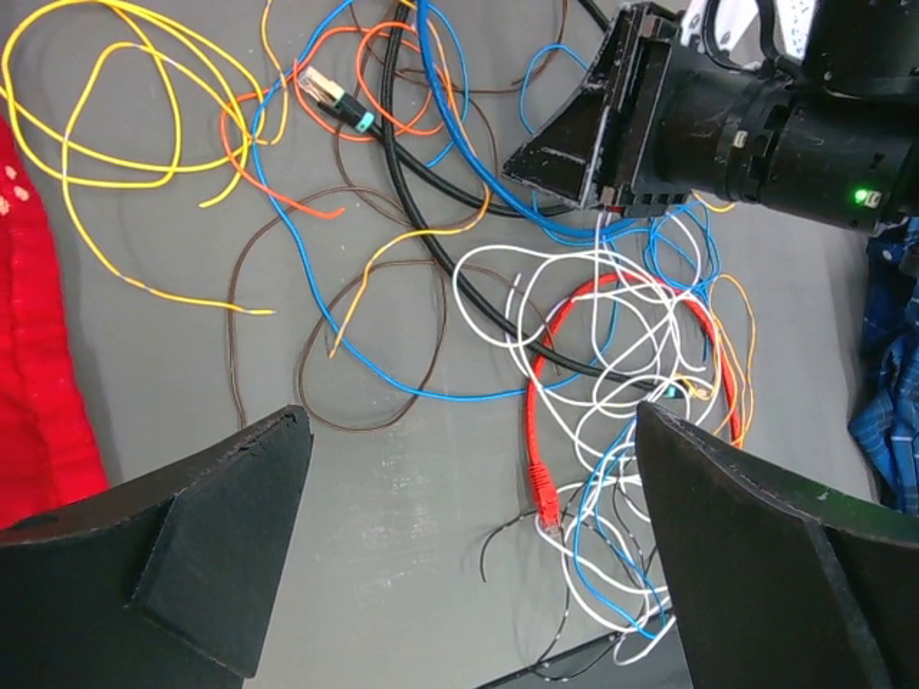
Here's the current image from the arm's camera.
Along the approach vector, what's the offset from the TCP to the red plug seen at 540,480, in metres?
0.08 metres more.
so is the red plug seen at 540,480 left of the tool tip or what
No
